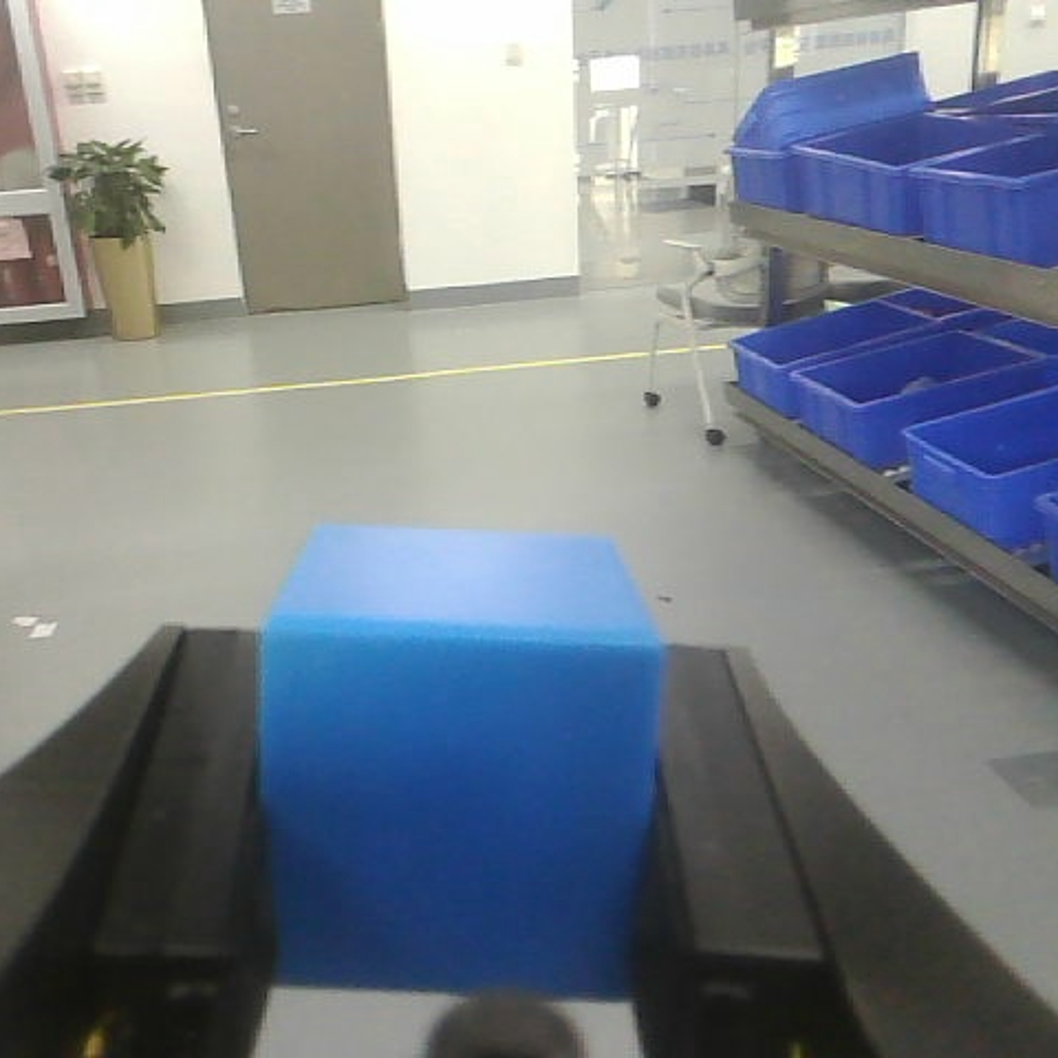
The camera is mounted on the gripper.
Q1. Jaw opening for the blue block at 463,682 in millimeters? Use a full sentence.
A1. The width of the blue block at 463,682 is 32 millimeters.

